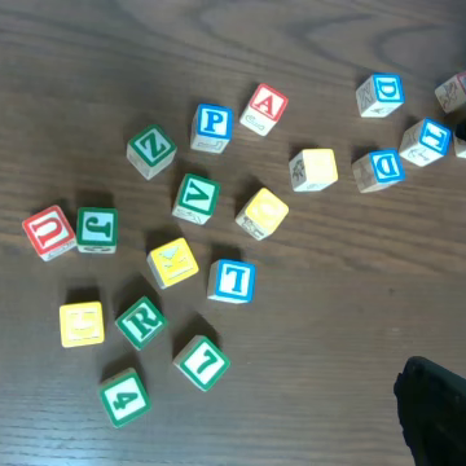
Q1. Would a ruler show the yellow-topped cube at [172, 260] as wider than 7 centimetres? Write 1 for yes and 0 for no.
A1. 0

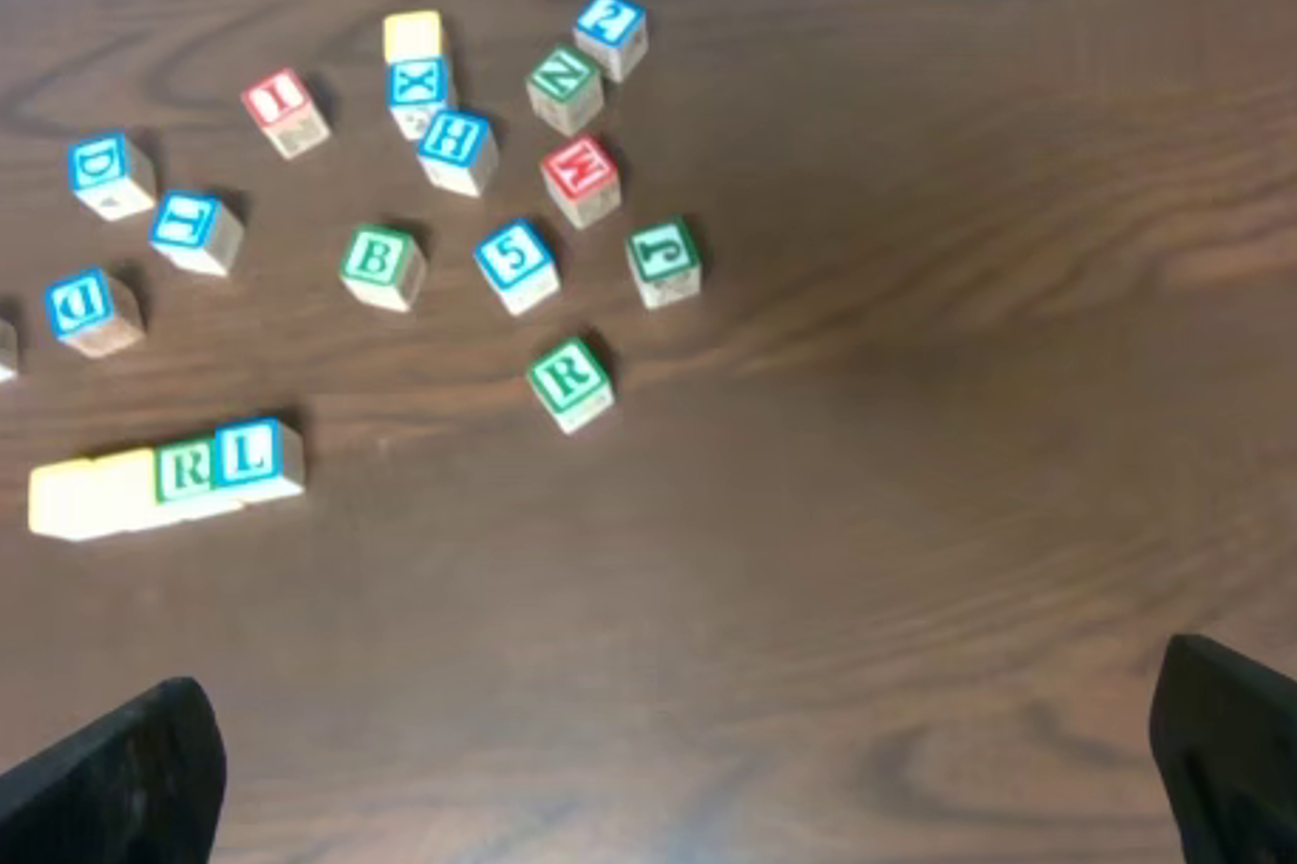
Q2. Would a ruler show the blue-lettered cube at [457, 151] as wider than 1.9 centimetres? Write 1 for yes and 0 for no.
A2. 1

